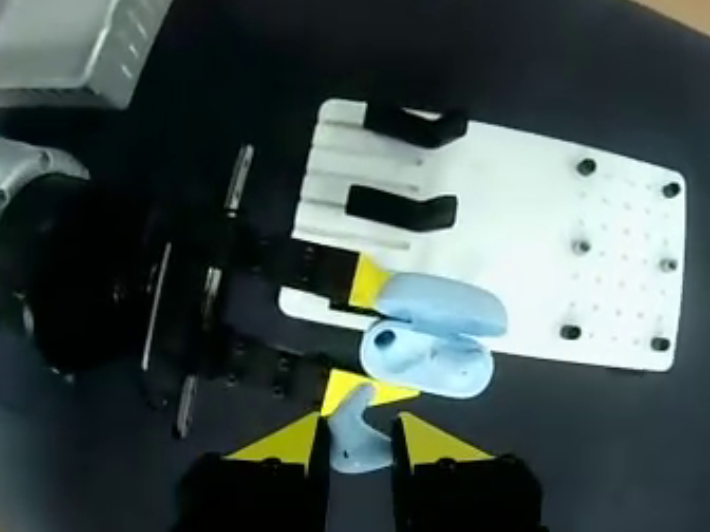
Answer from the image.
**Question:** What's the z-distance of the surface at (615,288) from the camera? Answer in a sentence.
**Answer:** It's roughly 28.4 cm from the lens.

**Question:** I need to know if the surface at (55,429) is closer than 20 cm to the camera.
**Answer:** No.

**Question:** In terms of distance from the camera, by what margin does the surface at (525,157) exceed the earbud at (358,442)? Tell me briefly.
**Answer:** Just about 19.3 cm.

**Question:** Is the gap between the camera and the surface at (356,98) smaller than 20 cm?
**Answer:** No.

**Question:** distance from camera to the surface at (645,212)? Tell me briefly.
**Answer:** 28.8 cm.

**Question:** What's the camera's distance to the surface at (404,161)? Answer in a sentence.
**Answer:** The camera is 30.3 cm from the surface at (404,161).

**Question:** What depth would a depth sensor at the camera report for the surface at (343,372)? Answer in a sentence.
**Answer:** It's 17.0 cm away.

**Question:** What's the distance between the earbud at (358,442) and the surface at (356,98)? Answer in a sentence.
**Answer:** That's roughly 27.1 cm.

